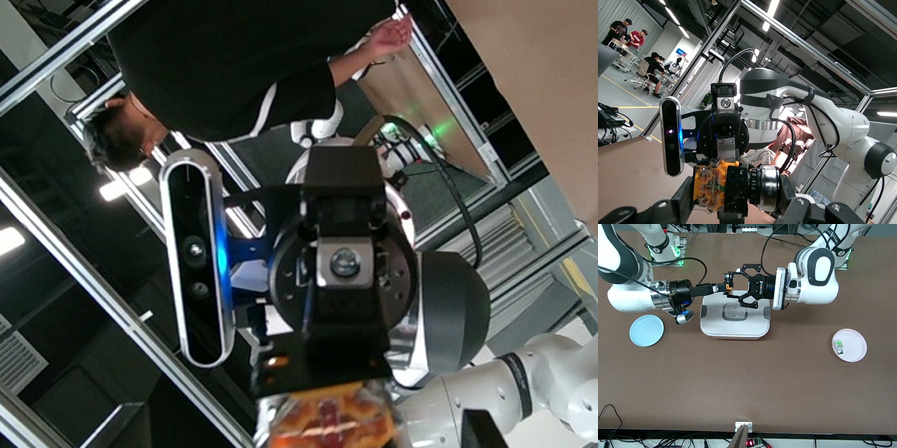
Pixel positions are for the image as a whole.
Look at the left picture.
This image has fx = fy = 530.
how much do i slide the jaws over and up or down so they're lined up on the switch at <329, 436>
Answer in meters. -> right by 0.005 m, down by 0.022 m
Estimate how much forward motion is left before the fingertips draw even with the switch at <329, 436>. Answer in meters. -> 0.031 m
